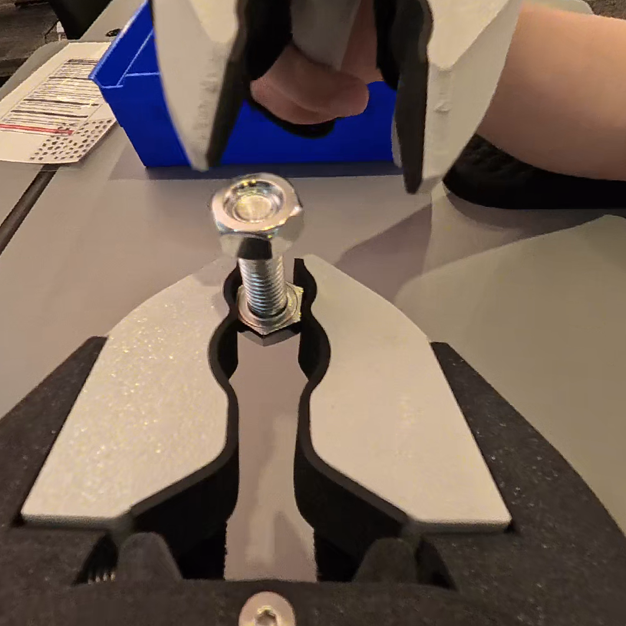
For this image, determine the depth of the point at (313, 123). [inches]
8.4 inches
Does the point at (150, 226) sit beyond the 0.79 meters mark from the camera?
No
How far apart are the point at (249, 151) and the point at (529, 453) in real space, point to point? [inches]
16.4 inches
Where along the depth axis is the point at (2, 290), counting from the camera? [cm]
38.1 centimeters
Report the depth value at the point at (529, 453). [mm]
78 millimeters
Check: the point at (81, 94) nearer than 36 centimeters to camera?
No
